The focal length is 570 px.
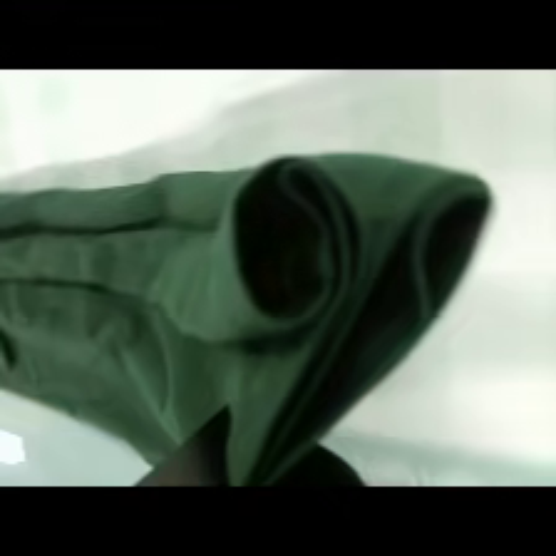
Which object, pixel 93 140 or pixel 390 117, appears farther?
pixel 93 140

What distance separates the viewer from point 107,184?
1.187 feet

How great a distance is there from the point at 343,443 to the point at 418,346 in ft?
0.235

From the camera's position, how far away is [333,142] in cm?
26.2

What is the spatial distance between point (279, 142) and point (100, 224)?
13.7cm

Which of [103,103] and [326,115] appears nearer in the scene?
[326,115]

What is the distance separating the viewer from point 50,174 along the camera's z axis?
15.57 inches

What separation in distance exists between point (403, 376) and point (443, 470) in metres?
0.048

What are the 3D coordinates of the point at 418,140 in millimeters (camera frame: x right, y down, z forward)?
(73, -70, 237)

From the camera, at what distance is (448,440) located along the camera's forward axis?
264mm

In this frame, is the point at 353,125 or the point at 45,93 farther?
the point at 45,93

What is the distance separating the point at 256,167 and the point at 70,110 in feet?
0.509

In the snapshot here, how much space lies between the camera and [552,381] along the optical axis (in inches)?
9.10

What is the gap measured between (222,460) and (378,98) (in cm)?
17.1

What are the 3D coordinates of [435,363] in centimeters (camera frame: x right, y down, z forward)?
(8.8, 2.5, 25.9)

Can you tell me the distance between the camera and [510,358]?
0.239 meters

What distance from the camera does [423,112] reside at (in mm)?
232

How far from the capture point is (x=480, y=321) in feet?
0.794

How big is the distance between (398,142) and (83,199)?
0.698 feet

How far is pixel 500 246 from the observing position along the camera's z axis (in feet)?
0.752

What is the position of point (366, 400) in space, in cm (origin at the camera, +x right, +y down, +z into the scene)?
(6.3, 4.6, 28.7)
